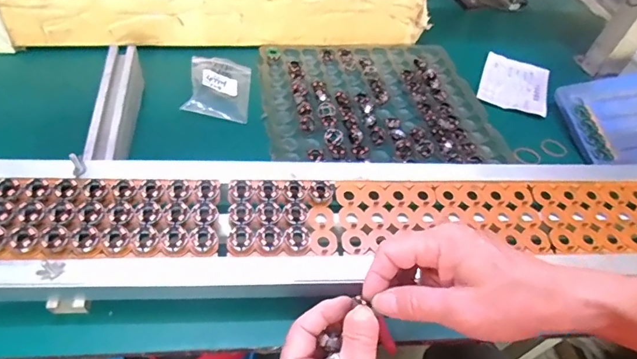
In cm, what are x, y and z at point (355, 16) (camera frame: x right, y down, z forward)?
(5.6, -25.5, 70.8)

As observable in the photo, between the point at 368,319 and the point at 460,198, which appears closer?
the point at 368,319

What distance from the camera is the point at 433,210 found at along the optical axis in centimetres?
44.0

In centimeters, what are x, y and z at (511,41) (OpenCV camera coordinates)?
(33.7, -24.0, 81.1)

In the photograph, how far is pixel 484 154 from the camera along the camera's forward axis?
59.6 centimetres

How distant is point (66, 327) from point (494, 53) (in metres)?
0.745

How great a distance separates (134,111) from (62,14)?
0.698 feet

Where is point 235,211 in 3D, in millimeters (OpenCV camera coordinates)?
(-78, 30, 395)

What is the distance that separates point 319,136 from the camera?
574 mm

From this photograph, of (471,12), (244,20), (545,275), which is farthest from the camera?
(471,12)

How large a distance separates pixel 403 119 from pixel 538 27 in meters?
0.426

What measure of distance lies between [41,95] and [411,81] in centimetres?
53.9

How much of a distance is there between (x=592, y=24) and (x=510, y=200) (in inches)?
24.72

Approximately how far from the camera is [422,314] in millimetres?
292

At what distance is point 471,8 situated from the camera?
86.5 centimetres

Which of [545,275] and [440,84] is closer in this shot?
[545,275]

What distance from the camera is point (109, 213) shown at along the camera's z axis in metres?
0.374

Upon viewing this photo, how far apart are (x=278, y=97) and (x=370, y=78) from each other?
0.147 meters

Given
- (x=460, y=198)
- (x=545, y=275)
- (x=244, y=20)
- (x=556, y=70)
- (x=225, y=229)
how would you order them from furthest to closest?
1. (x=556, y=70)
2. (x=244, y=20)
3. (x=460, y=198)
4. (x=225, y=229)
5. (x=545, y=275)

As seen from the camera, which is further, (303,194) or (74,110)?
(74,110)

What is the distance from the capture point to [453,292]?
281mm

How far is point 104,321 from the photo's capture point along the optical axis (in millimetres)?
377

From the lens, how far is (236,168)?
0.438m
